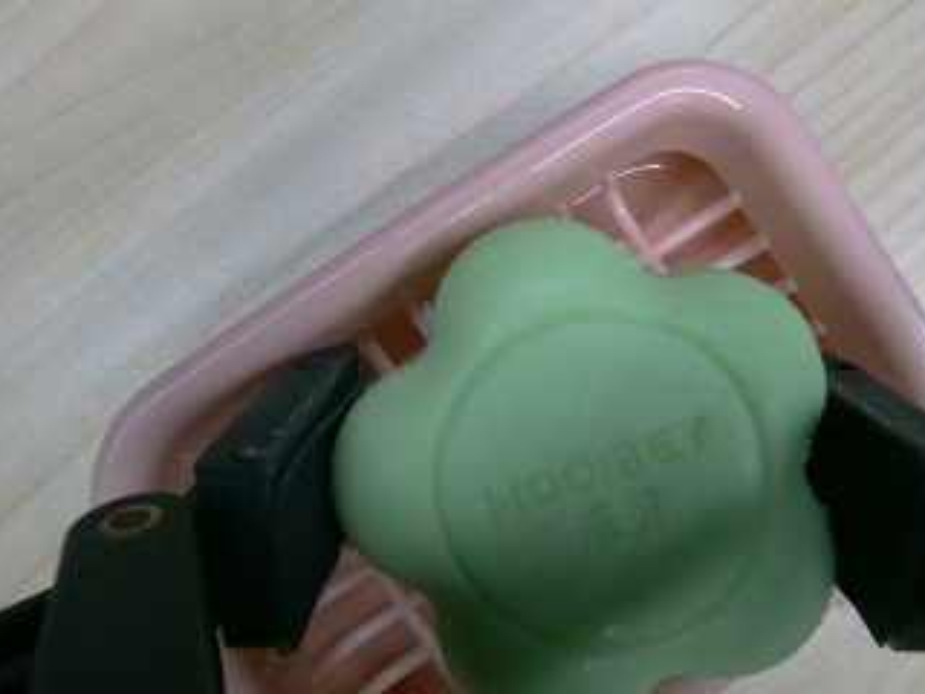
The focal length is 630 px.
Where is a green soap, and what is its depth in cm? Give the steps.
Location: (570, 484)
Opposite edges: (336, 456), (805, 456)
Apparent span = 805 - 336 = 469 px
Physical span ≈ 5.5 cm
Distance = focal length * physical span / apparent span = 630 * 5.5 / 469 = 7.4 cm
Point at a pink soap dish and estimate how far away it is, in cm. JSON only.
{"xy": [680, 163], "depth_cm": 11.5}
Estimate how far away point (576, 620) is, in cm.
7.0
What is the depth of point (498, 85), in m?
0.12
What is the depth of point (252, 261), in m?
0.12
